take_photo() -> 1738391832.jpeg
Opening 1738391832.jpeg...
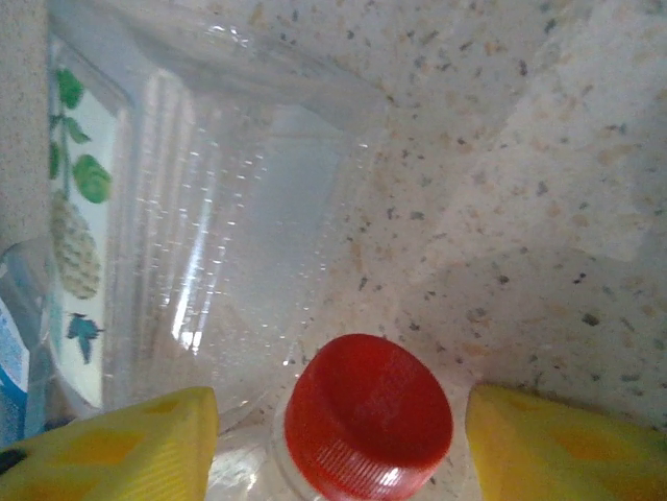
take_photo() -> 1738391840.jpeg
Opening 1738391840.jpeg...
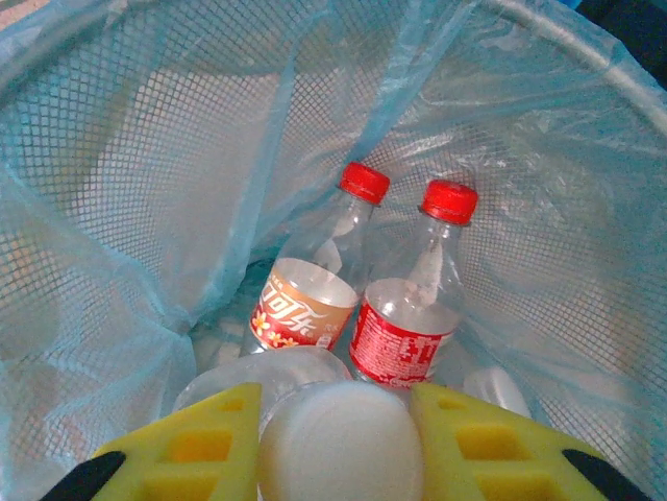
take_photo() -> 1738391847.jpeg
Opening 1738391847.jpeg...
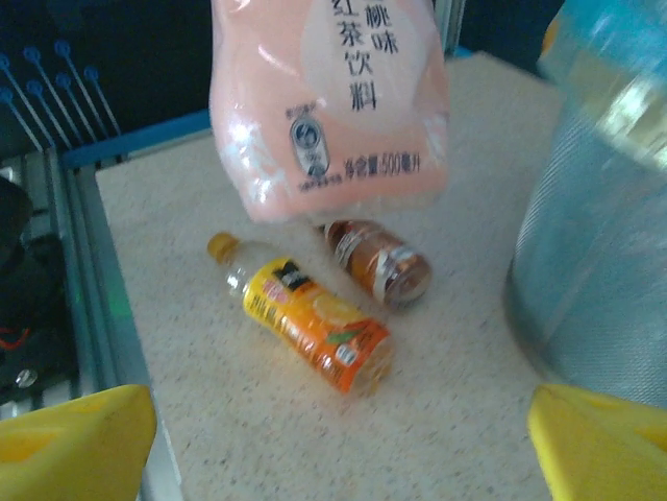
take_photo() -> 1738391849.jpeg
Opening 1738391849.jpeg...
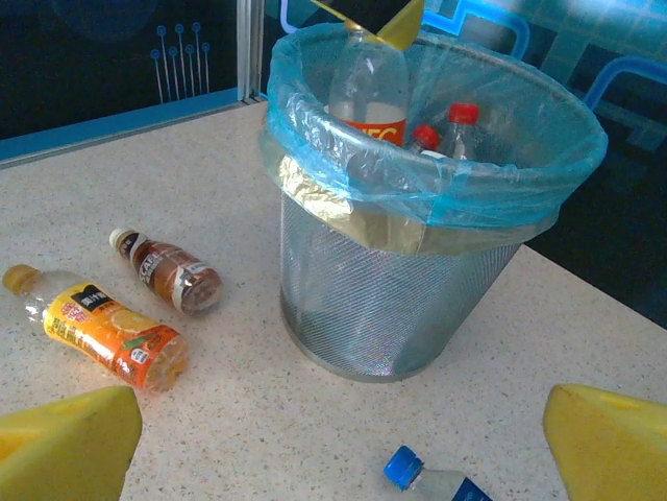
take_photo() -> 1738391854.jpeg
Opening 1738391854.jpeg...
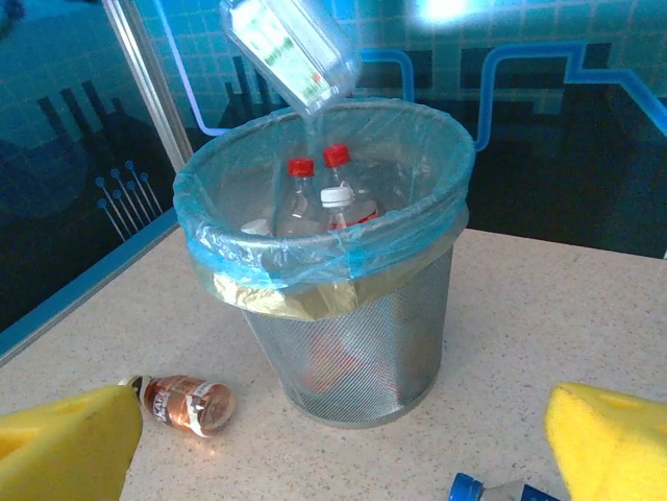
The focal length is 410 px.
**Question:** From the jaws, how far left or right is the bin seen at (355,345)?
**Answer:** right by 1.4cm

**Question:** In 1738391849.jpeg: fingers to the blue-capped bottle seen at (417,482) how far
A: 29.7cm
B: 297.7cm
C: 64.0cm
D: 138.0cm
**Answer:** A

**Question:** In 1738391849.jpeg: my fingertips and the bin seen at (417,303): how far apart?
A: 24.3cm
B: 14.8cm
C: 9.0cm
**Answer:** A

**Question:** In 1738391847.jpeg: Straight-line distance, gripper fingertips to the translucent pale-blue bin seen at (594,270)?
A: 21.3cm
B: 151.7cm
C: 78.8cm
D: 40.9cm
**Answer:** A

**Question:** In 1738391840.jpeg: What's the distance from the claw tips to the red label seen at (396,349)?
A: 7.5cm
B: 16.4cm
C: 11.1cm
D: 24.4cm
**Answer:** B

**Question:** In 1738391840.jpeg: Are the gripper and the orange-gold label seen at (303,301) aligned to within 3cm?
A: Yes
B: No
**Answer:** B

